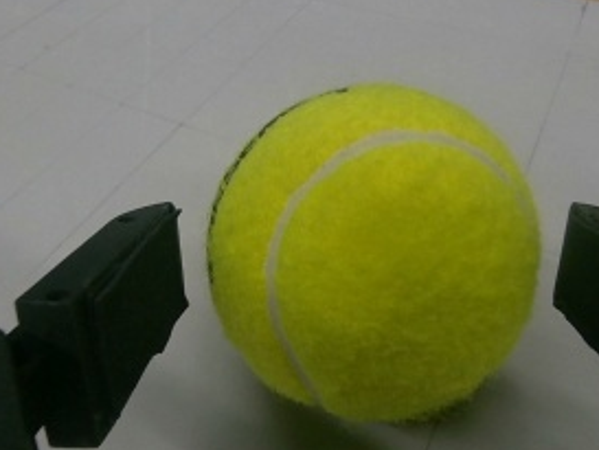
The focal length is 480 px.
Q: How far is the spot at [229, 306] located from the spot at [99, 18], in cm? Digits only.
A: 20.7
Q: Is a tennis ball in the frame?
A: yes
